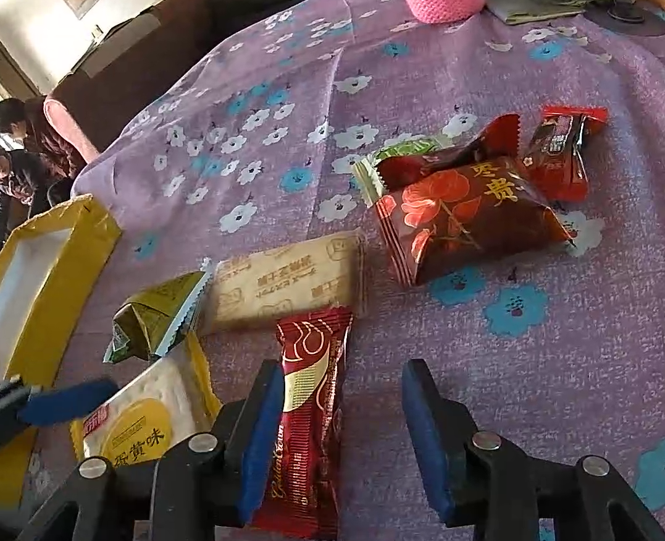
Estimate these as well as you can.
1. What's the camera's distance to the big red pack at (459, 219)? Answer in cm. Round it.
12
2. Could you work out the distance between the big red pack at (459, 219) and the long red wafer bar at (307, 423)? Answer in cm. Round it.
9
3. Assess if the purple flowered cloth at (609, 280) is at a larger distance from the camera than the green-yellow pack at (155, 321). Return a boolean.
false
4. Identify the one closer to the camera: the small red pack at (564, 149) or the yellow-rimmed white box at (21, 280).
small red pack
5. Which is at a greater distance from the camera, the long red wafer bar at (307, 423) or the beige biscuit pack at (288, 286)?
beige biscuit pack
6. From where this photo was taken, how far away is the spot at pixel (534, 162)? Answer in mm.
145
